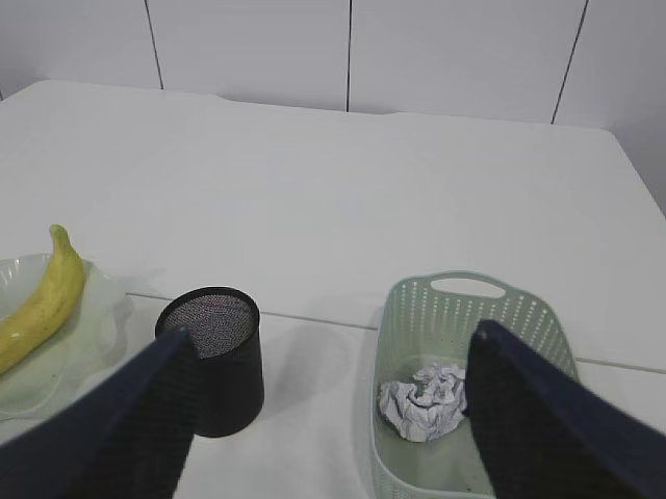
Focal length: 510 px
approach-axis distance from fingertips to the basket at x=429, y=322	0.322 m
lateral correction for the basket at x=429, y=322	Right
